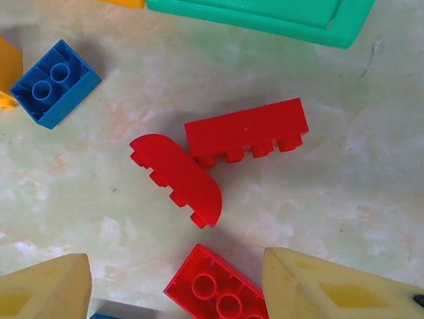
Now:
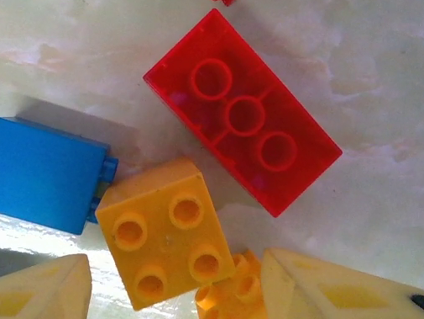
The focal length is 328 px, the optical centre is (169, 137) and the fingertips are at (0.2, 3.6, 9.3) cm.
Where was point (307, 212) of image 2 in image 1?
out of view
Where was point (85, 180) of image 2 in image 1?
out of view
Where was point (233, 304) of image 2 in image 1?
out of view
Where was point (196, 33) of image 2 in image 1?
[190, 260]
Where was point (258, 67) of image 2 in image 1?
[231, 274]
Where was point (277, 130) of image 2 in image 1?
[252, 313]
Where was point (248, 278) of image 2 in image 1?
out of view
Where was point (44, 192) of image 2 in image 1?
out of view
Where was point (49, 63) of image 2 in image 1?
[111, 276]
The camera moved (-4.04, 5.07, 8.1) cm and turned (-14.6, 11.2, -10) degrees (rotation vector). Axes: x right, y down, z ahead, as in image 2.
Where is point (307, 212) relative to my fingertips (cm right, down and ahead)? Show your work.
Match in image 1: out of view, so can't triangulate
Depth by eye ~ 13.4 cm
Right of the camera = (x - centre x) * depth / focal length = (307 - 169) * 13.4 / 328 = 5.6 cm
Down from the camera = (y - centre y) * depth / focal length = (212 - 137) * 13.4 / 328 = 3.1 cm
From the fingertips = (right, down, depth) - fingertips = (5.6, 3.1, 13.4) - (0.2, 3.6, 9.3) = (5.4, -0.5, 4.1) cm
Between the fingers? no
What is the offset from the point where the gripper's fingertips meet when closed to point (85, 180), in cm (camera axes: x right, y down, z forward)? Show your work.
Match in image 1: out of view, so can't triangulate
Depth by eye ~ 11.3 cm
Right of the camera = (x - centre x) * depth / focal length = (85 - 169) * 11.3 / 328 = -2.9 cm
Down from the camera = (y - centre y) * depth / focal length = (180 - 137) * 11.3 / 328 = 1.5 cm
From the fingertips = (right, down, depth) - fingertips = (-2.9, 1.5, 11.3) - (0.2, 3.6, 9.3) = (-3.1, -2.1, 2.0) cm
Between the fingers? no
